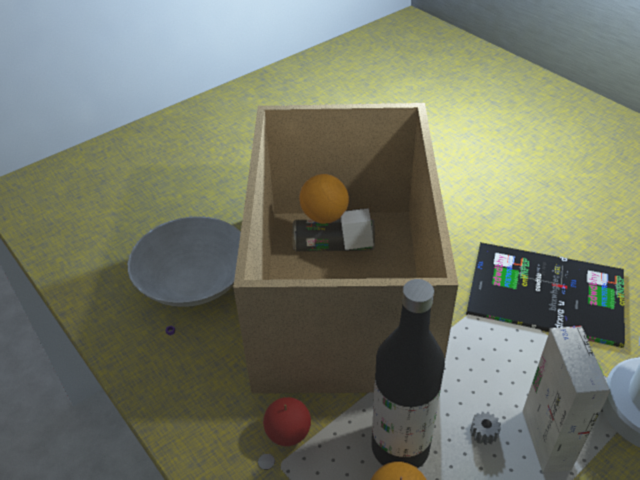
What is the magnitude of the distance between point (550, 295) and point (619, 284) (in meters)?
0.114

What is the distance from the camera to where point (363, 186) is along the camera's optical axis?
115.5 cm

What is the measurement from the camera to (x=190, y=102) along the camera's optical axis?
1.476 meters

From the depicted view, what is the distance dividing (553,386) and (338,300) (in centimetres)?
26.9

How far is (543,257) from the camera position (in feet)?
3.613

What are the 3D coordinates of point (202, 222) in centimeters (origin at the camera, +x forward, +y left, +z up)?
(112.9, 19.6, 2.9)

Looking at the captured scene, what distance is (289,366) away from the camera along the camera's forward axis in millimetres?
893

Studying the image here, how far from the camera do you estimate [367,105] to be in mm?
1051

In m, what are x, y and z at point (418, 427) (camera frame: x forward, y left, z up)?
(0.778, -0.113, -0.215)

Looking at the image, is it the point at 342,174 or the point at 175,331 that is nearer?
the point at 175,331

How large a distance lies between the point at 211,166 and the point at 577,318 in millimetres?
715

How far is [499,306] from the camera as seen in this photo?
1.030m

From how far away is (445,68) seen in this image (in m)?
1.552

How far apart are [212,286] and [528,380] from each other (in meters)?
0.497

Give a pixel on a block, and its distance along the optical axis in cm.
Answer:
(357, 229), 103.7 cm

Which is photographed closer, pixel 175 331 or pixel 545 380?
pixel 545 380

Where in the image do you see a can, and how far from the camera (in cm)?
(322, 236), 109.3 cm

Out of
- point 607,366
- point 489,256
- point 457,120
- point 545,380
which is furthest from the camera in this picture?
point 457,120

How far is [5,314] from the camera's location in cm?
202.4
